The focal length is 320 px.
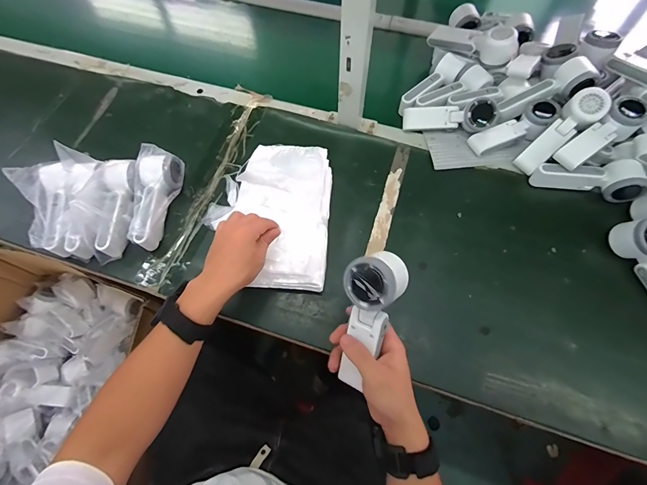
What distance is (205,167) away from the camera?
1.980ft

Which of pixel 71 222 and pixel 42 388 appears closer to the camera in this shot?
pixel 71 222

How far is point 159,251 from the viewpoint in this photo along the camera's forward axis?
21.14 inches

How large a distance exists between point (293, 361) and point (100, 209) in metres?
0.833

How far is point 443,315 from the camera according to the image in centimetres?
49.1

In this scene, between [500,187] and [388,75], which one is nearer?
[500,187]

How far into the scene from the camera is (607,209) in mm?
553

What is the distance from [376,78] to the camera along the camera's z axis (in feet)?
3.776

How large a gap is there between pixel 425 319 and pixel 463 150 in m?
0.332

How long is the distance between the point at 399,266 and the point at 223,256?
0.713 ft

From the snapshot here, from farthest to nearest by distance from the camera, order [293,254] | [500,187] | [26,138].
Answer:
[26,138] → [500,187] → [293,254]

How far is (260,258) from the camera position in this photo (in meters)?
0.429

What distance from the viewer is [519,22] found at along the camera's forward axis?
26.75 inches

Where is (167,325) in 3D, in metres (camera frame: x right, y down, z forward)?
(-0.184, 0.097, 0.378)

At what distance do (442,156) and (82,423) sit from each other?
0.647m

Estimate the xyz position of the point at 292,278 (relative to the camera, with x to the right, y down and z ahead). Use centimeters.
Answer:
(-4.7, 5.4, 48.5)

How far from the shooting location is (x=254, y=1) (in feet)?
2.780

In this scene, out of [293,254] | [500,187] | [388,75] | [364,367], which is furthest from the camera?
[388,75]

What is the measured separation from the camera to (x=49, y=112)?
2.188 feet

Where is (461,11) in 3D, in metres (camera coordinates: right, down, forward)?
(0.298, -0.500, 0.696)

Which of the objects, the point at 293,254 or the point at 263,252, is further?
the point at 293,254

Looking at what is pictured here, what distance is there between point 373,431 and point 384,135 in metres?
0.495

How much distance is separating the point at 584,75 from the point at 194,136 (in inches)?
28.18
